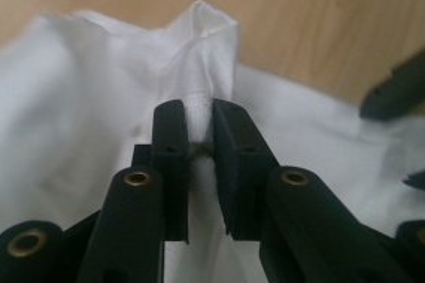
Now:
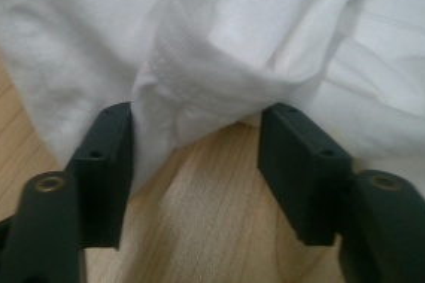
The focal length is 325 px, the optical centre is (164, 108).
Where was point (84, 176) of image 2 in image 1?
on the gripper
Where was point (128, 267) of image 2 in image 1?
out of view
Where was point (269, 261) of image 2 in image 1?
out of view
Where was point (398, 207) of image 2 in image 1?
on the gripper
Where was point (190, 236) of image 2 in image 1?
out of view
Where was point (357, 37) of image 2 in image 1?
hidden
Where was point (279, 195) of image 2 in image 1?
on the gripper
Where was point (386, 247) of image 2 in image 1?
on the gripper
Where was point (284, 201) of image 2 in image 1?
on the gripper
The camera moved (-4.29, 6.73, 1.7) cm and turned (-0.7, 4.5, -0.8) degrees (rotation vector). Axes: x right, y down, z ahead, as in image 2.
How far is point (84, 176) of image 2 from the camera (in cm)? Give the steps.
In image 1: it moves with the camera, so can't triangulate
Depth: about 7.2 cm
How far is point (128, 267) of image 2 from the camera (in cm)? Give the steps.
In image 1: out of view, so can't triangulate
Depth: about 10.3 cm
